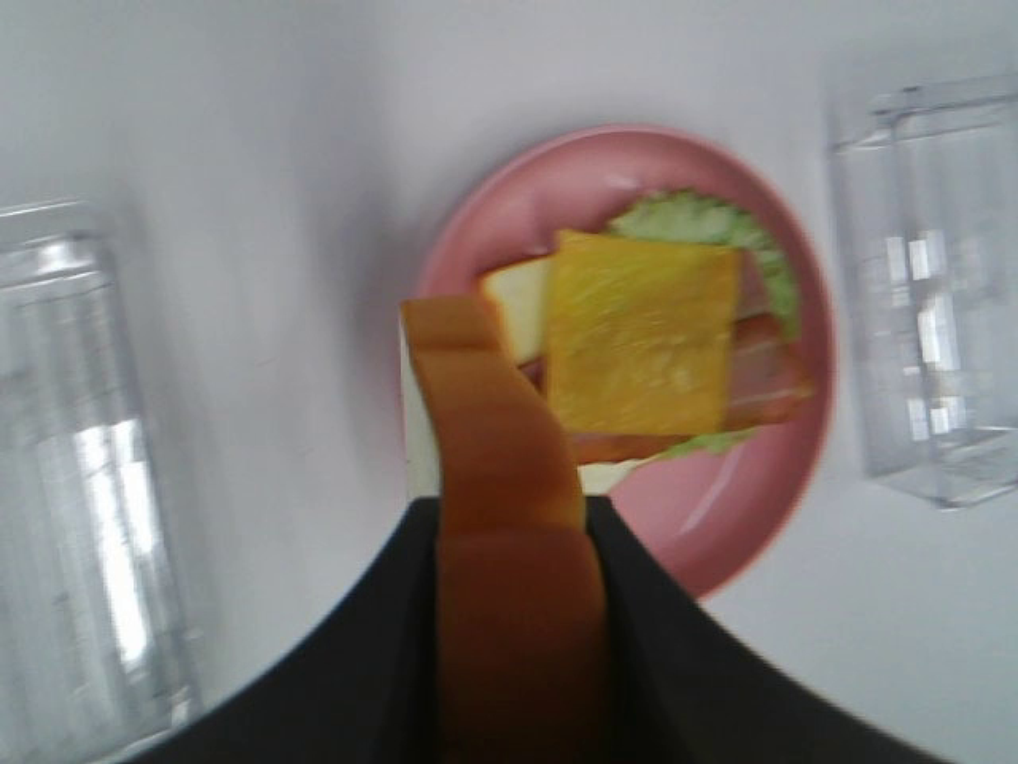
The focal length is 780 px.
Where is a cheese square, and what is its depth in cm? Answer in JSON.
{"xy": [641, 311], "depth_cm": 32.9}
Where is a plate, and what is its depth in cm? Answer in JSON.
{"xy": [705, 513], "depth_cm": 37.0}
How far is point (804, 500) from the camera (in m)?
0.40
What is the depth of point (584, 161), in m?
0.34
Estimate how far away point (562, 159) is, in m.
0.34
